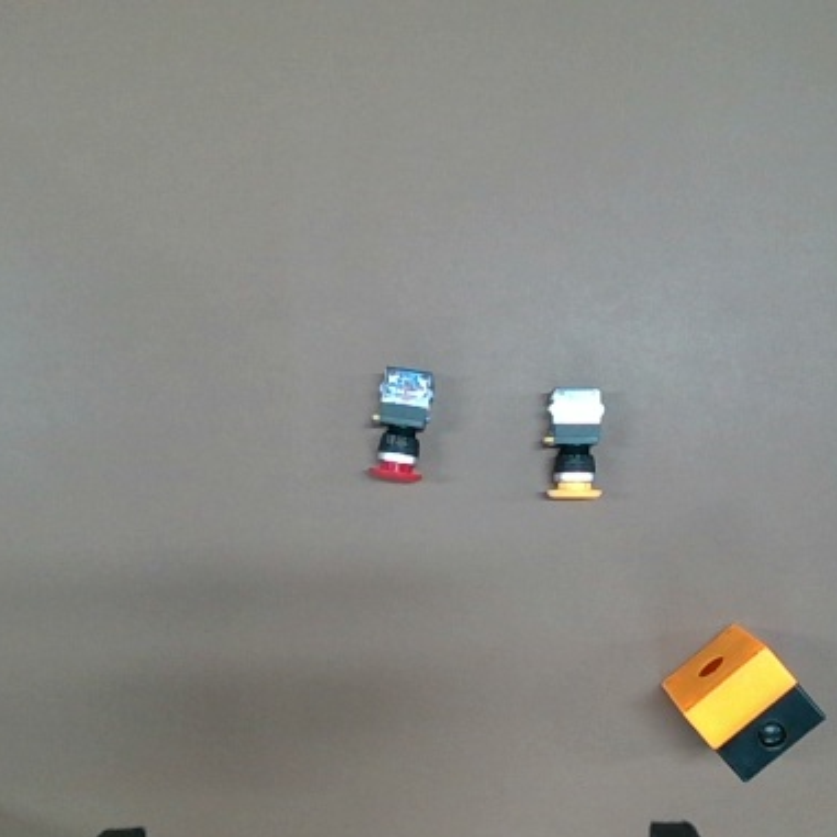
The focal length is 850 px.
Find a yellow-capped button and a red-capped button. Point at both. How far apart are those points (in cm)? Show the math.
Yellow-capped button: pixel (576, 440), depth ≈ 60.0 cm
Red-capped button: pixel (400, 425), depth ≈ 60.0 cm
Difference across the image ≈ 12.4 cm
Depth difference = 60.0 - 60.0 = 0.0 cm
Total distance = √(difference across the image² + depth difference²) = √(12.4² + 0.0²) = 12.4 cm
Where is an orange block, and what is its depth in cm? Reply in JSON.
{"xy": [741, 699], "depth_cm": 56.6}
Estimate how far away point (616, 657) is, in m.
0.643
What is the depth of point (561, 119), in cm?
59.8
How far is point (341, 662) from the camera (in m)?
0.648
